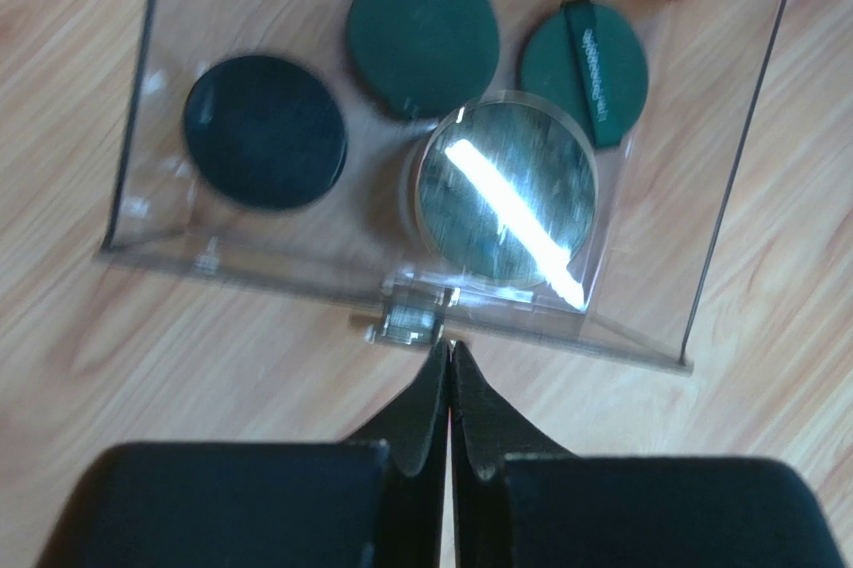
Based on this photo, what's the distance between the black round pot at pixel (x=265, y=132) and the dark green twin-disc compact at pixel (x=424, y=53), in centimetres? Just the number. 5.9
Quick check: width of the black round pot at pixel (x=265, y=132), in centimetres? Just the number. 4.5
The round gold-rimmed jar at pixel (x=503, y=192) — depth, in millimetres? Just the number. 145
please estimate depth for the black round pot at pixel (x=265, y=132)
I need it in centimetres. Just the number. 14.4
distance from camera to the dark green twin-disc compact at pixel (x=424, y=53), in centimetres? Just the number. 16.7
